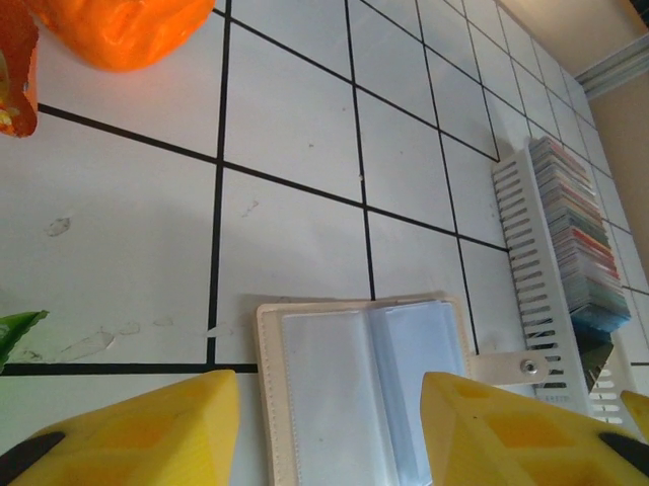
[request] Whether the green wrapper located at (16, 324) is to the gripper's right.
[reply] nope
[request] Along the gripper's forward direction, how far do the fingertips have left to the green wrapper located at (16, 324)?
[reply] Still 2.9 centimeters.
